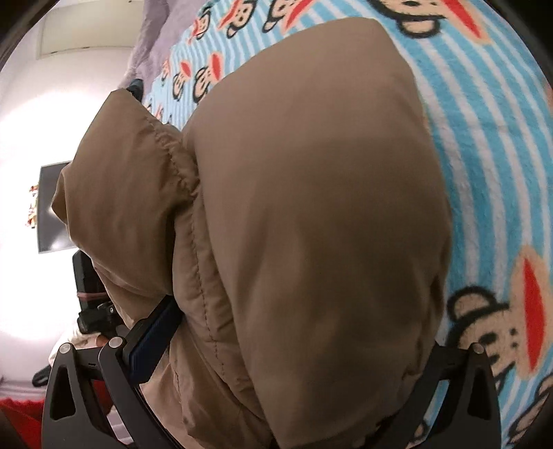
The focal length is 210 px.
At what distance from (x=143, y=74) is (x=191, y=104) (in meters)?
0.50

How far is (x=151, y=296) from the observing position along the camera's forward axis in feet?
0.34

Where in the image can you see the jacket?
[311, 207]

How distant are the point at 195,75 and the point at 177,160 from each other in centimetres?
22.8

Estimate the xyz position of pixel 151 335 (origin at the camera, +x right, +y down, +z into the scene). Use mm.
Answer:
(-53, 45, 77)

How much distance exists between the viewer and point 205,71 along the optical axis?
0.643 feet

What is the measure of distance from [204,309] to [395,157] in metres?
0.09

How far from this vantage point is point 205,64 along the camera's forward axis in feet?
0.64

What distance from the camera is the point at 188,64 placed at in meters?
0.23

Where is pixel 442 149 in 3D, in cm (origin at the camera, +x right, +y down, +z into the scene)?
(7.4, -3.7, 6.3)

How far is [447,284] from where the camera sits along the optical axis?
69mm

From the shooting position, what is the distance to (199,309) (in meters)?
0.08

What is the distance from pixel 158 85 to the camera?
0.33 metres

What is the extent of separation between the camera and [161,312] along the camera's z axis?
0.294 ft
